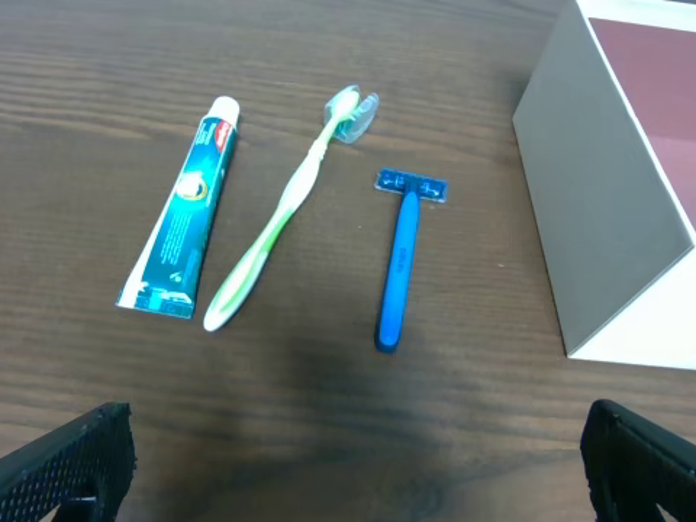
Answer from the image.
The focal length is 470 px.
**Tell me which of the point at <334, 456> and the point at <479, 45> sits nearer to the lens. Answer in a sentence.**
The point at <334, 456> is closest.

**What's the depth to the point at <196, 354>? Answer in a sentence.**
Its depth is about 8.4 inches.

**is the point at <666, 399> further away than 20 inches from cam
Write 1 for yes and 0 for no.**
0

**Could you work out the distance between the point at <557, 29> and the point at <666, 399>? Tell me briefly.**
approx 8.4 inches

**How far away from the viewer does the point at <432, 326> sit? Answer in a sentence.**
The camera is 9.2 inches from the point at <432, 326>.

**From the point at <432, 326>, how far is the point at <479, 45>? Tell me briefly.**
Approximately 11.0 inches.

